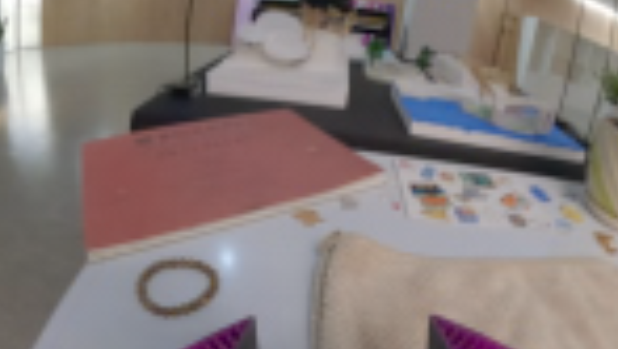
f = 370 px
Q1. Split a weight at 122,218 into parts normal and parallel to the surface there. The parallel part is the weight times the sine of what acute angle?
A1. 1°

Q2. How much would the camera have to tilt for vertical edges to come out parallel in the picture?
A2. 29°

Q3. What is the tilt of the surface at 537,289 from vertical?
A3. 89°

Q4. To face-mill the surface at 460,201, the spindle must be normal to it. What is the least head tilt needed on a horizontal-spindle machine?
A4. 89°

